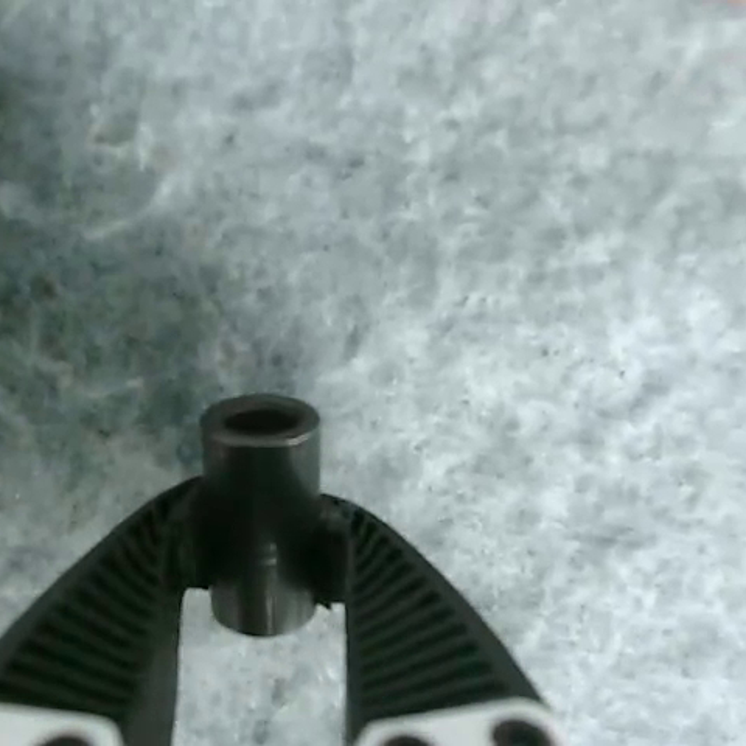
Operator: Set the gripper width for the dark sleeve: how wide is it? Tell me briefly.
Robot: I'd estimate 20 millimeters.
Operator: Report the longest visible dimension of the dark sleeve. Tell me briefly.
Robot: It measures roughly 39 millimeters.
Operator: Need depth of the dark sleeve from the camera. Tell me briefly.
Robot: Approximately 105 millimeters.
